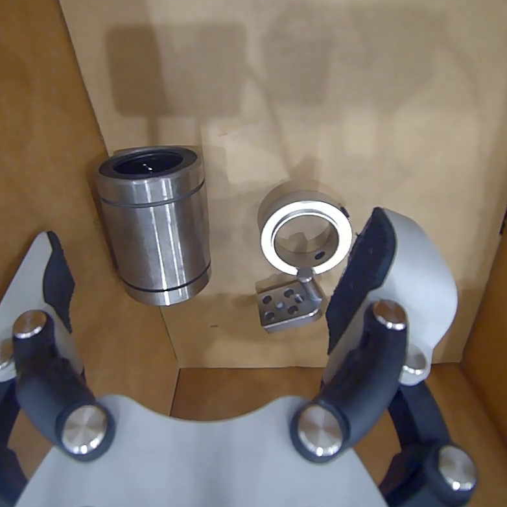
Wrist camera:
nearer item, the steel cylinder at <153, 224> vs the drilled block at <282, 308>: steel cylinder
the steel cylinder at <153, 224> real width (centimeters): 4.9
physical length of the steel cylinder at <153, 224> (centimeters): 8.1
straight-line distance the steel cylinder at <153, 224> to the drilled block at <282, 308> (centimeters): 10.5
